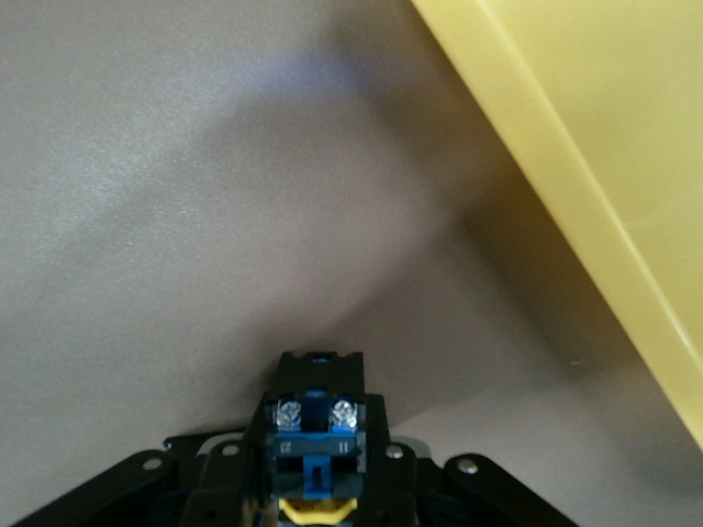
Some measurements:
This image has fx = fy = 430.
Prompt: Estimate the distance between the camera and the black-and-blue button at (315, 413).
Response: about 125 mm

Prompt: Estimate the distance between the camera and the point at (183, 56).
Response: about 126 mm

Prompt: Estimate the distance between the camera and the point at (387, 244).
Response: about 144 mm

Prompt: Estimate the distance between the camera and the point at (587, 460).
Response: about 172 mm

